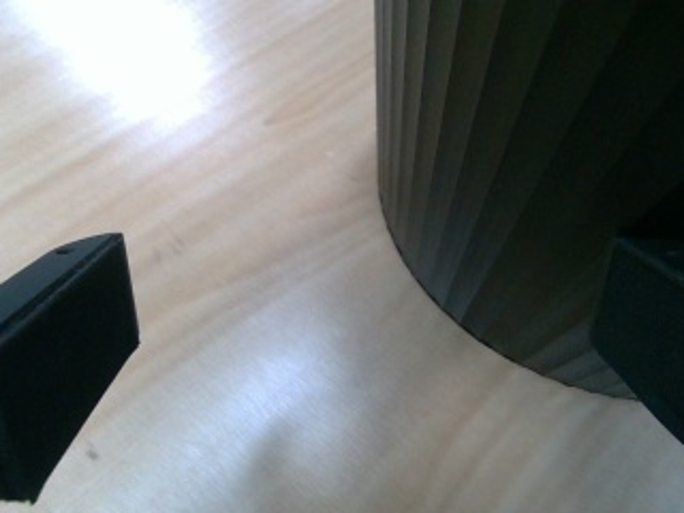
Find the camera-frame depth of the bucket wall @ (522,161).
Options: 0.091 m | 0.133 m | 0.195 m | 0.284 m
0.091 m
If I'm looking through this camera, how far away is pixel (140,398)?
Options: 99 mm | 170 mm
170 mm
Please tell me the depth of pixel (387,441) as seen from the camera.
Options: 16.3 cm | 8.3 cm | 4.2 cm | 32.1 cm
16.3 cm
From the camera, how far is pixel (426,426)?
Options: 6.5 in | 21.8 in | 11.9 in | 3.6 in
6.5 in
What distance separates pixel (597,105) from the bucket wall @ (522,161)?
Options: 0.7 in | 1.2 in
0.7 in
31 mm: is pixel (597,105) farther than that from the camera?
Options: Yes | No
Yes
